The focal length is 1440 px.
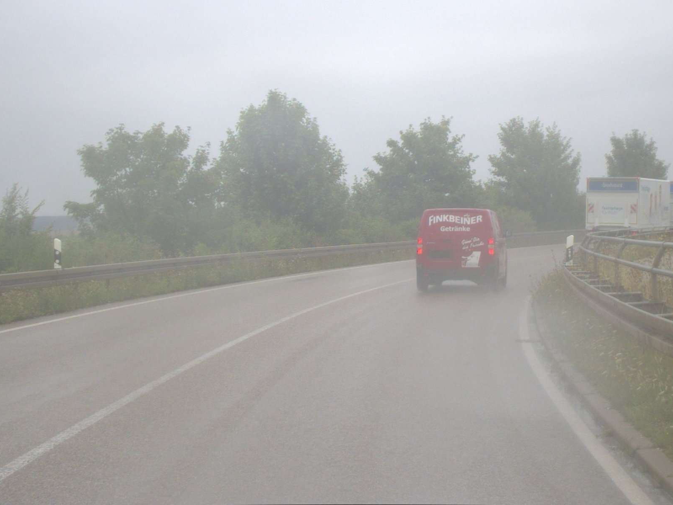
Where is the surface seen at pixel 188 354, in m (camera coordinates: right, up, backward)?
(-1.74, -1.19, -16.90)

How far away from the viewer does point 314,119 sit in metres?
57.7

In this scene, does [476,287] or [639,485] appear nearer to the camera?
[639,485]

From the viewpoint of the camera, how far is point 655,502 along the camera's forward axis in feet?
26.0

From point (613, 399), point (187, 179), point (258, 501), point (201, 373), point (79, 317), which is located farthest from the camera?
point (187, 179)

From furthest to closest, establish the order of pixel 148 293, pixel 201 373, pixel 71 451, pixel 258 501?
pixel 148 293
pixel 201 373
pixel 71 451
pixel 258 501

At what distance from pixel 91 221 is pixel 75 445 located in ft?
118

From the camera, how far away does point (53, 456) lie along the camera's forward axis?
372 inches

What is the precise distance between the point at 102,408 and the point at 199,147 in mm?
33668

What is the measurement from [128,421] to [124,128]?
34376 mm

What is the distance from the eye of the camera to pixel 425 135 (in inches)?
2992

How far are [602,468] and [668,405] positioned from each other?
1.42m

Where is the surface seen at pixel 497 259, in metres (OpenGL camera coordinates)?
(3.55, -0.15, -31.80)

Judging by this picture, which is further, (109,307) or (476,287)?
(476,287)

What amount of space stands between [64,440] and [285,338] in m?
9.09

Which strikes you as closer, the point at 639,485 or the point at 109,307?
the point at 639,485

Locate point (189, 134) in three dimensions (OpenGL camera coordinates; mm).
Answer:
(-4480, 3574, -43931)

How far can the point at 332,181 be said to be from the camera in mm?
57026

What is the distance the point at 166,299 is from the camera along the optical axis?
94.9 ft

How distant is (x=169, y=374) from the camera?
1485cm

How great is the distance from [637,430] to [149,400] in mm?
4401

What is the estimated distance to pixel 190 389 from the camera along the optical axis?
1358cm

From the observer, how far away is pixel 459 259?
31.9 metres
